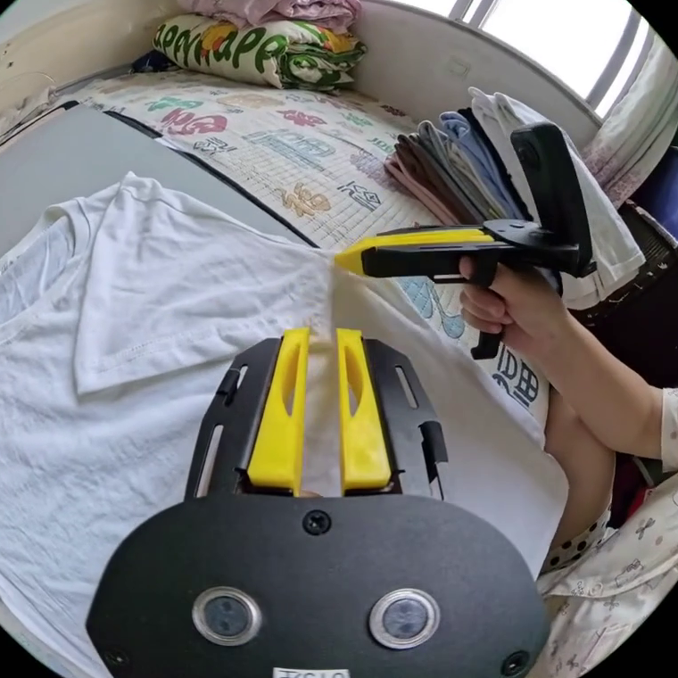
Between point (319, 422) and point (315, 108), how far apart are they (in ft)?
3.915

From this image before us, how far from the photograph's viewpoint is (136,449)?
17.5 centimetres

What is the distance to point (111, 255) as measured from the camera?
0.749ft

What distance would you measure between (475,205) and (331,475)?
0.620 meters

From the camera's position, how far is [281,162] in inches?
18.27

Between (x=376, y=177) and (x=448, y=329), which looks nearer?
(x=448, y=329)

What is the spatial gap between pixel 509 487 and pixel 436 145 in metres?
0.716

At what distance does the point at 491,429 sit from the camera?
0.323m

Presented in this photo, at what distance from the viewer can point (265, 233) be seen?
32.2 cm

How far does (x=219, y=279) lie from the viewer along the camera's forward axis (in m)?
0.271

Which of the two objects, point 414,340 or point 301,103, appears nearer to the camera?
point 414,340

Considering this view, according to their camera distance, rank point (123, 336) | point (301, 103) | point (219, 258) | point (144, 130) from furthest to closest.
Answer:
1. point (301, 103)
2. point (144, 130)
3. point (219, 258)
4. point (123, 336)

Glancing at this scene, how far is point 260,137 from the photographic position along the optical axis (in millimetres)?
500

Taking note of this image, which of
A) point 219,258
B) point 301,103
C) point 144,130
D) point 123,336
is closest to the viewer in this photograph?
point 123,336

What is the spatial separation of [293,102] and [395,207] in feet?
2.733

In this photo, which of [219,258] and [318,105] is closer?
[219,258]

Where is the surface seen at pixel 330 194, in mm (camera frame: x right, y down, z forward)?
(-14, -293, 457)

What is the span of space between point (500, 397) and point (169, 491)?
0.460 metres

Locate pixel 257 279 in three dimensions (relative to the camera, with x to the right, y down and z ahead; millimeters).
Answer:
(-98, -71, 288)

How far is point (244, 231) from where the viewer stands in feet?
1.020

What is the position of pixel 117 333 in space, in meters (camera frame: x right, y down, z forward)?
(-0.238, -0.003, 0.205)

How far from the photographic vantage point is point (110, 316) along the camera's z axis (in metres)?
0.207

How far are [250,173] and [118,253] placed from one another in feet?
0.995
